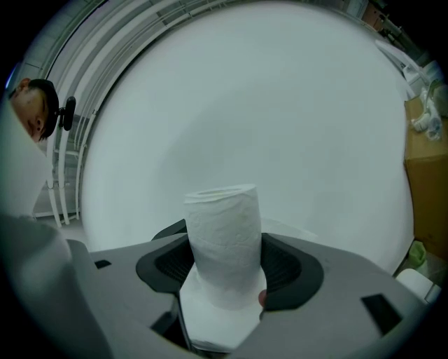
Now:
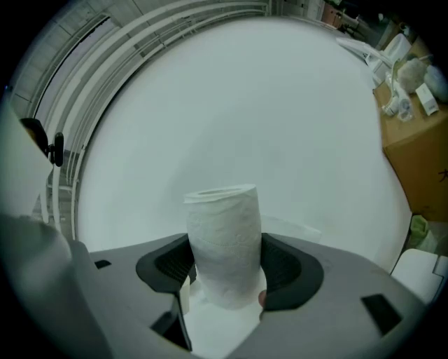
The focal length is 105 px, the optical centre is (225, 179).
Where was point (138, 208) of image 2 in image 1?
[145, 169]
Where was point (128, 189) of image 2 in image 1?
[137, 149]
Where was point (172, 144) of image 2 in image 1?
[193, 102]
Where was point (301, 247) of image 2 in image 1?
on the gripper
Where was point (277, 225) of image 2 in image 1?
[300, 204]
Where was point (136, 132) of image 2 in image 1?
[153, 92]
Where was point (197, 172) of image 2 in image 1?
[219, 132]
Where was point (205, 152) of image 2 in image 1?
[231, 113]
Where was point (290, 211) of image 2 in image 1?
[315, 191]
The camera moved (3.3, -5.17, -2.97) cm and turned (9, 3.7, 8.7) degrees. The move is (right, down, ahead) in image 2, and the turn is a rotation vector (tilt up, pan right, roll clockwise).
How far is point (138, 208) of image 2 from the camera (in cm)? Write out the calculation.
Match in image 1: (145, 169)
Lens distortion: too large to triangulate
Depth by eye ≈ 32.7 cm
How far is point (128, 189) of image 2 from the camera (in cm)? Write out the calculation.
Match in image 1: (137, 149)
Lens distortion: too large to triangulate
Depth by eye ≈ 35.3 cm
